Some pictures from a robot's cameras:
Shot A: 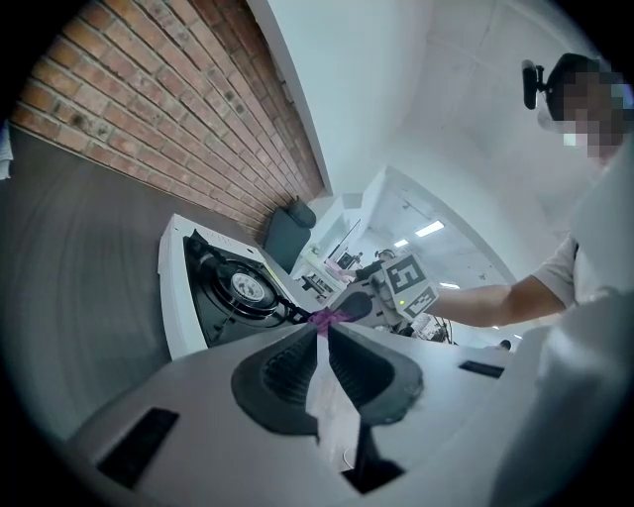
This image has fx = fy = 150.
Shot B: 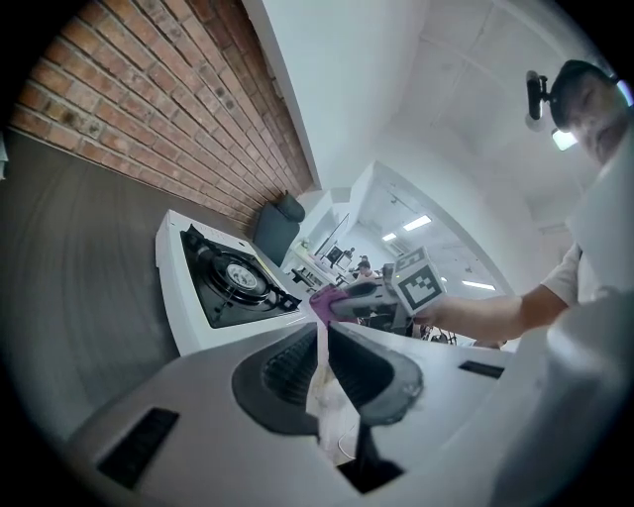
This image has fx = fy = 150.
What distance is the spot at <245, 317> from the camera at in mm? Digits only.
191
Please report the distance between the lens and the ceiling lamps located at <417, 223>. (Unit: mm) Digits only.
3213
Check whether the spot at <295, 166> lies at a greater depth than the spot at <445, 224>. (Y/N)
N
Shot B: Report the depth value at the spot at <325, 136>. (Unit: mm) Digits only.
871
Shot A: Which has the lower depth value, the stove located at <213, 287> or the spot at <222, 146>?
stove located at <213, 287>
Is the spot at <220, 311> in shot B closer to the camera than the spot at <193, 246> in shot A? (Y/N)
Y
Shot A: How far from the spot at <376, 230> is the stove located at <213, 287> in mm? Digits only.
5377
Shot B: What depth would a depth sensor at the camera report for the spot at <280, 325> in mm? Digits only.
233
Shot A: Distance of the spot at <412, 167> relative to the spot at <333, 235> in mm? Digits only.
1378
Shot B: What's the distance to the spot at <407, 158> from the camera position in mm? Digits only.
1441
